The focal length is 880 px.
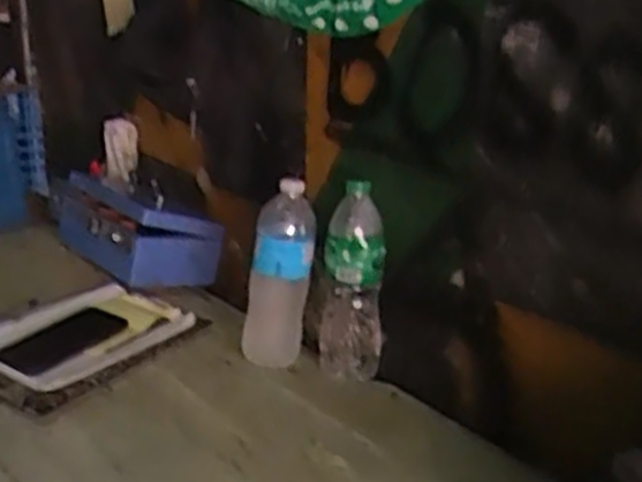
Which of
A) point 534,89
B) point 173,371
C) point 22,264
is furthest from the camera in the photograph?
point 22,264

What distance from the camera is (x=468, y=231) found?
3.391 feet

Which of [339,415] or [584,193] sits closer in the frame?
[584,193]

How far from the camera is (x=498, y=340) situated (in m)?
1.041

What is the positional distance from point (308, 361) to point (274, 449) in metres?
0.226

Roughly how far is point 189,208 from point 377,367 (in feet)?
1.724

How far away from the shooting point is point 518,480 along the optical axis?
95.8cm

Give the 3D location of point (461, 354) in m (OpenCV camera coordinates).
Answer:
(0.176, 0.142, 1.097)

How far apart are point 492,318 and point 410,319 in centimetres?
15.8

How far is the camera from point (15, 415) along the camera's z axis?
3.483ft

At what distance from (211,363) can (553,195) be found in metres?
0.509

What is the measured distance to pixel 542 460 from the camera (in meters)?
1.038

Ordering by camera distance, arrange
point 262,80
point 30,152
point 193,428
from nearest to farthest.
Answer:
point 193,428, point 262,80, point 30,152

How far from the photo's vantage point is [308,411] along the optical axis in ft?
3.513

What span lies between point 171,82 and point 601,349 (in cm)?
69.2

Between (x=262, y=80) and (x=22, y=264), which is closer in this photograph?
(x=262, y=80)

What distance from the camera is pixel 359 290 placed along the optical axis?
1.124 meters

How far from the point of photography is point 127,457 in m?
0.992

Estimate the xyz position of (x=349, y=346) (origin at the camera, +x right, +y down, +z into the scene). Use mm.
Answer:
(39, 143, 1188)

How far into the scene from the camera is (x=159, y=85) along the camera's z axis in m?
1.271

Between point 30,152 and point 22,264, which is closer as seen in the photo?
point 22,264

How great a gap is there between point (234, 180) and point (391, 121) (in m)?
0.408

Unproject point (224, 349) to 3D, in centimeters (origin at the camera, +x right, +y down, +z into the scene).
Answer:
(-13.5, 15.2, 122.6)
